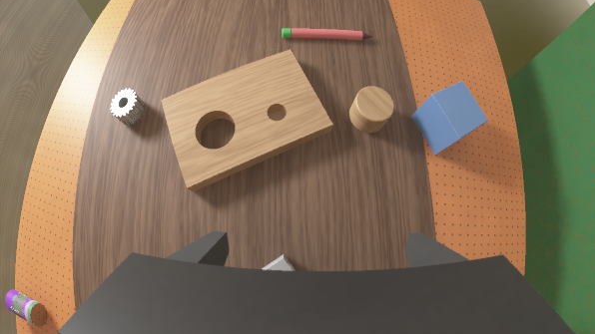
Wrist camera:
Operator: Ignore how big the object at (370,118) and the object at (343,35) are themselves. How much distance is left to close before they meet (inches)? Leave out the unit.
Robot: 2.8
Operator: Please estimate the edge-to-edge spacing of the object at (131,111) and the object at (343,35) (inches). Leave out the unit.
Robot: 5.9
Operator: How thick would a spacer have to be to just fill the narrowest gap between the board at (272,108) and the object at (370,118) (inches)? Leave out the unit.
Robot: 0.8
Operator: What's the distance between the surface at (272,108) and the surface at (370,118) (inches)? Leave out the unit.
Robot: 3.2
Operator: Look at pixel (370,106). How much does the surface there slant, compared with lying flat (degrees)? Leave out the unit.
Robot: 0
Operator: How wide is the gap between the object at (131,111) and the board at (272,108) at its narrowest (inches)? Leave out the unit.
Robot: 0.9
